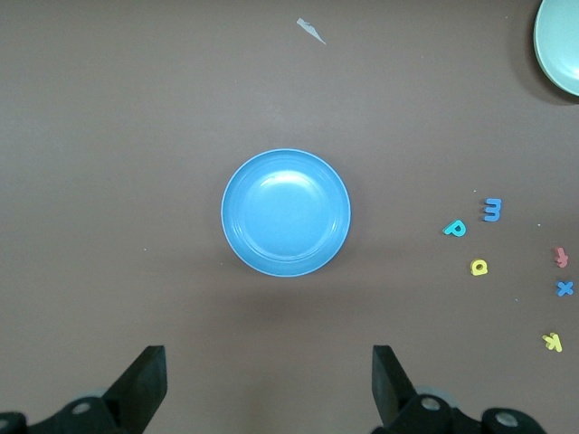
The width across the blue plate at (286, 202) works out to 196 millimetres.
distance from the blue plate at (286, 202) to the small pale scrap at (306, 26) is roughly 268 millimetres
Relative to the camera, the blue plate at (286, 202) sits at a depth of 551 millimetres.
